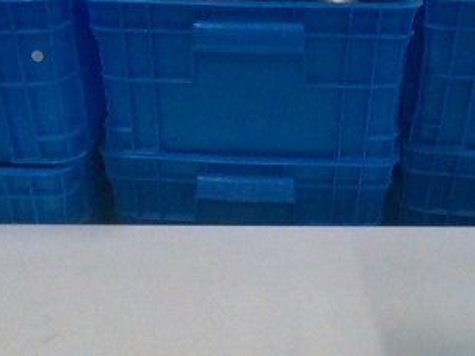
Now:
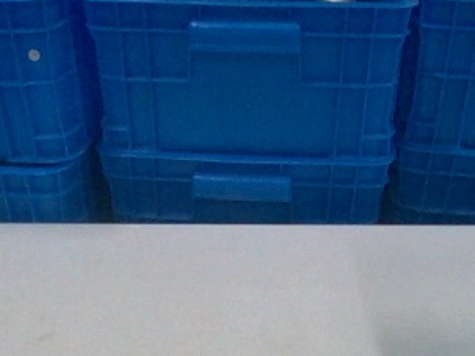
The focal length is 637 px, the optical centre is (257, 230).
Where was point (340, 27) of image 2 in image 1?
[345, 28]
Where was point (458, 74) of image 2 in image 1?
[462, 75]
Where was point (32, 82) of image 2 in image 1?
[35, 83]
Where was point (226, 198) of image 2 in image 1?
[230, 199]
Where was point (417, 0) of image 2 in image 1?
[422, 1]
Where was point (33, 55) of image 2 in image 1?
[37, 56]
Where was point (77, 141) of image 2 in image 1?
[80, 142]
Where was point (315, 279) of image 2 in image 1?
[320, 281]
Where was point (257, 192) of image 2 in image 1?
[261, 193]
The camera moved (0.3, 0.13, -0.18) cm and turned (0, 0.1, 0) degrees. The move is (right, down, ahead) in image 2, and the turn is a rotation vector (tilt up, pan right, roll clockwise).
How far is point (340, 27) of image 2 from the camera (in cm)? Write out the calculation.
Match in image 1: (345, 28)
Lens distortion: small
With the camera's turn undone = (345, 28) rotated by (0, -0.1, 0) degrees = (344, 28)
Parallax in x = 344 - 340 = 4 px, too small to triangulate
Estimated depth: about 58.6 cm
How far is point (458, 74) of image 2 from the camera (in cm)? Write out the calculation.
Match in image 1: (462, 75)
Lens distortion: small
With the camera's turn undone = (462, 75) rotated by (0, -0.1, 0) degrees = (461, 75)
Parallax in x = 461 - 458 = 3 px, too small to triangulate
Estimated depth: about 64.4 cm
